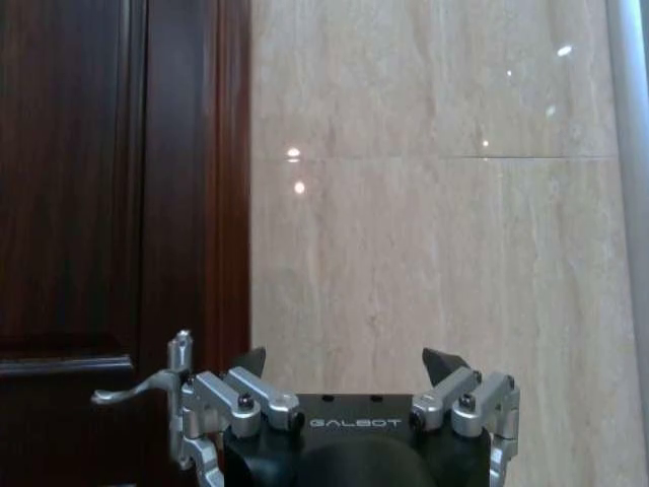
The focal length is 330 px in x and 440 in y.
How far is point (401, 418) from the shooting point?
0.12 meters

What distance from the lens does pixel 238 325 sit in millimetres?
339

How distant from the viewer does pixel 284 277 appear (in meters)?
0.36

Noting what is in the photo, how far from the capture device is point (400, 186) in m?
0.37

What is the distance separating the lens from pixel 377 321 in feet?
1.16

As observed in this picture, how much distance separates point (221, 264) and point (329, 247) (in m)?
0.12

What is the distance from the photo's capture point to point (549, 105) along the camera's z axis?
1.247ft

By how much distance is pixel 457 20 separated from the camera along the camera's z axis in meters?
0.39

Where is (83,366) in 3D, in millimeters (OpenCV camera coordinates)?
(-308, 112, 410)

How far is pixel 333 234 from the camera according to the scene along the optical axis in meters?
0.36

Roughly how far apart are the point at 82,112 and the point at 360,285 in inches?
16.31

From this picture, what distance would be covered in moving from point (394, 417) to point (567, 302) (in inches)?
13.51

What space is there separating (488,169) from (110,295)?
1.581 feet

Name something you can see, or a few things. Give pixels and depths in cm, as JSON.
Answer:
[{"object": "glossy wall", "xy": [436, 203], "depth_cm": 36.7}]

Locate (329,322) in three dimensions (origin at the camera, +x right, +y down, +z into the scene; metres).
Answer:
(0.002, 0.059, 0.353)
